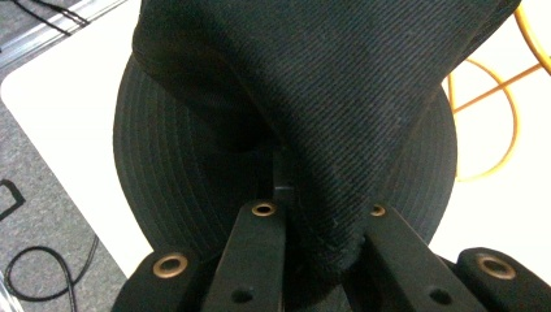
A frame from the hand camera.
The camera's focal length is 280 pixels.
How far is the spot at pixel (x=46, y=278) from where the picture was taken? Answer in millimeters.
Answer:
841
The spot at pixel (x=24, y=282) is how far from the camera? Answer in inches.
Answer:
33.0
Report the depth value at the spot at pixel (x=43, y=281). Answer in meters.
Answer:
0.839
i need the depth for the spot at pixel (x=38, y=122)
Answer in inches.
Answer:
12.3
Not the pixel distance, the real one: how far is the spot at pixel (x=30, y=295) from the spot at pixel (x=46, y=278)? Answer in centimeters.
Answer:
5.8
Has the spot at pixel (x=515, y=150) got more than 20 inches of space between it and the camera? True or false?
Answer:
false
